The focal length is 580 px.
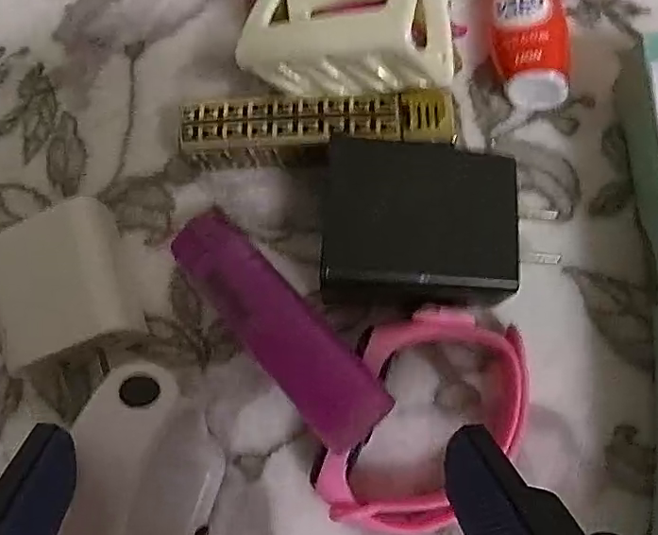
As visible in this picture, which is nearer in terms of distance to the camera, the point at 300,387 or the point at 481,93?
the point at 300,387

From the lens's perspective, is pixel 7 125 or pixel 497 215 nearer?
pixel 497 215

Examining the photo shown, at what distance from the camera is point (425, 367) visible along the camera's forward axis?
16.0 cm

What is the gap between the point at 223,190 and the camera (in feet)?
0.584

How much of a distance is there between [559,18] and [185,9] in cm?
13.3

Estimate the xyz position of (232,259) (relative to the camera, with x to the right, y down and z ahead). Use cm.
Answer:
(-2.6, -0.2, 15.7)

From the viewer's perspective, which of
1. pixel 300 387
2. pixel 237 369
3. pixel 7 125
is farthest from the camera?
pixel 7 125

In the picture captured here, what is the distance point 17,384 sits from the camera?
166 mm

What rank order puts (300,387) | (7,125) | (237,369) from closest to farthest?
1. (300,387)
2. (237,369)
3. (7,125)

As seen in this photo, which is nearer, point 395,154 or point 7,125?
point 395,154

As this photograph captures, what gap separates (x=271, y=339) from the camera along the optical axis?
0.146 metres

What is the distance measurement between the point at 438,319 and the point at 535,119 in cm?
7.8

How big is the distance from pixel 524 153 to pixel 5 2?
224 mm

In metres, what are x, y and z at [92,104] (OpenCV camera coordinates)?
(-0.084, -0.059, 0.191)

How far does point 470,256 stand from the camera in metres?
0.141

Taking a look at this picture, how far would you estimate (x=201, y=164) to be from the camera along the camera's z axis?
7.10 inches

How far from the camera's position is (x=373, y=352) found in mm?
144

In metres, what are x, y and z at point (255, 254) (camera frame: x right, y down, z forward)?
(-0.020, -0.003, 0.157)

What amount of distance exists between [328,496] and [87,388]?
0.081 metres

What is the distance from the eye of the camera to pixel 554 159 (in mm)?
173

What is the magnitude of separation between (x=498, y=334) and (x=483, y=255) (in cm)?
3.1

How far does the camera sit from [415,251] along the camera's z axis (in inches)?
5.54

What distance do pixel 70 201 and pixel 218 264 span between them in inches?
1.85
